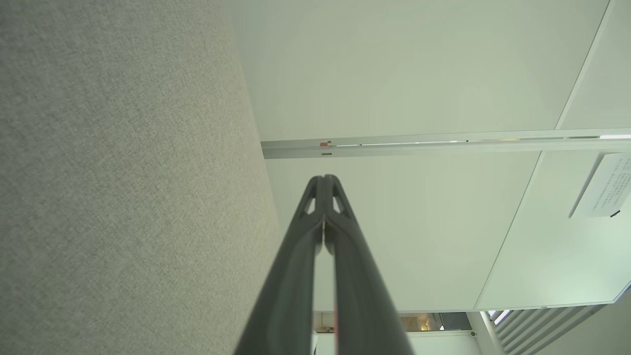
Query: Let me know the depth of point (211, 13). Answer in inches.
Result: 11.3 inches
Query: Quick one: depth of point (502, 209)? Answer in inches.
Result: 33.5 inches
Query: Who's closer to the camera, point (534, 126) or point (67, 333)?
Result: point (67, 333)
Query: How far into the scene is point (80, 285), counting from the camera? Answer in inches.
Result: 5.5 inches
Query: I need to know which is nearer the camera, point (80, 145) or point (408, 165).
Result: point (80, 145)
